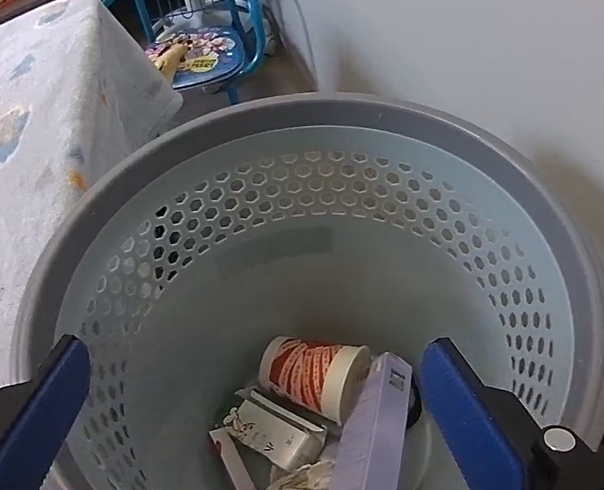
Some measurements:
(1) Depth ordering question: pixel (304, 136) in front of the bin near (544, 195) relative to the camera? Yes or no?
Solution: no
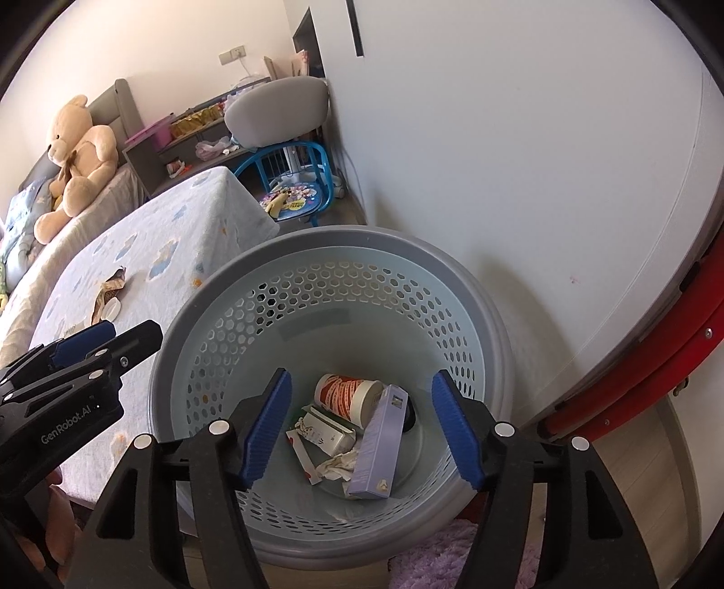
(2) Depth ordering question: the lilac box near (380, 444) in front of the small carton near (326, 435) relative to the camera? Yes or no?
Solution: yes
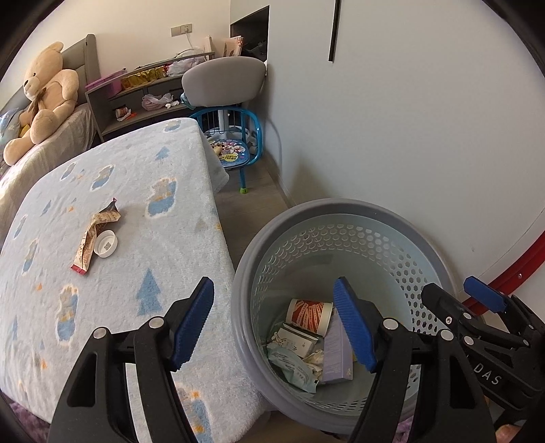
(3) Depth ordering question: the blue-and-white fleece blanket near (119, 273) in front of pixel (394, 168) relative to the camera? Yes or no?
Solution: yes
